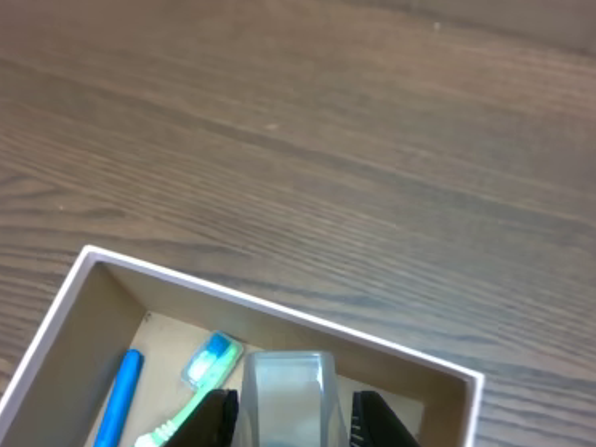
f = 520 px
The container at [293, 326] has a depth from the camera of 238mm.
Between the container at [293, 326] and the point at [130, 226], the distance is 170mm.
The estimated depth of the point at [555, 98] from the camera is 403mm.
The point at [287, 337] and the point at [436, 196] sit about 165mm from each other.
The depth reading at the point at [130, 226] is 356mm.
